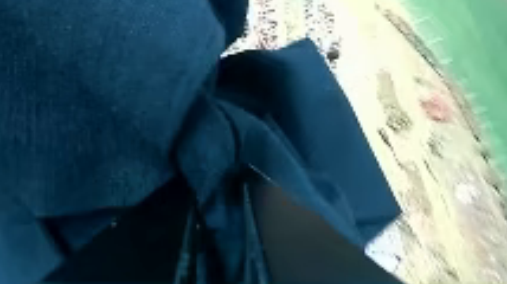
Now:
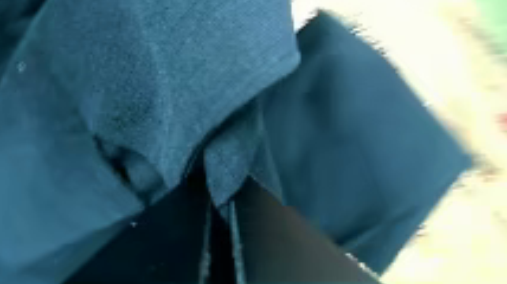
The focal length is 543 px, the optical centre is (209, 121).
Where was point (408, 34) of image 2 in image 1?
[364, 41]
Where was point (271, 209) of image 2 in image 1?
on the gripper
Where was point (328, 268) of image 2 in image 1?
on the gripper
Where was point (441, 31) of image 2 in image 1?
[392, 44]
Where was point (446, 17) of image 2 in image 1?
[397, 33]
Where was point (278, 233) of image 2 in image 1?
on the gripper
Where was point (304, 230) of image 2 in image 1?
on the gripper
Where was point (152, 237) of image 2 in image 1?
on the gripper
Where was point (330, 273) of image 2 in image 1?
on the gripper
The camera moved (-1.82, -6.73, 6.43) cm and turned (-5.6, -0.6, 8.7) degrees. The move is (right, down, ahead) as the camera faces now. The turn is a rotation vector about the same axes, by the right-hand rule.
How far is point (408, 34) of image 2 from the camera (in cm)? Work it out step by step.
Match in image 1: (364, 41)
Lens distortion: small
With the camera's turn undone = (364, 41) rotated by (5.6, 0.6, -8.7) degrees = (355, -38)
Parallax in y = -38 - 34 = -72 px
Pixels from centre = -38 - 121 = -159 px
Depth = (focal length * move down - pixels from centre * move ahead) / parallax = (543 * (-6.73) - (-159) * 6.43) / (-72) = (-3654.39 - (-1022.37)) / (-72) = -2632.02 / (-72) = 36.6 cm
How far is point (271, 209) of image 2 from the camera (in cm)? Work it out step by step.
Match in image 1: it moves with the camera, so can't triangulate
Depth by eye: about 12.9 cm
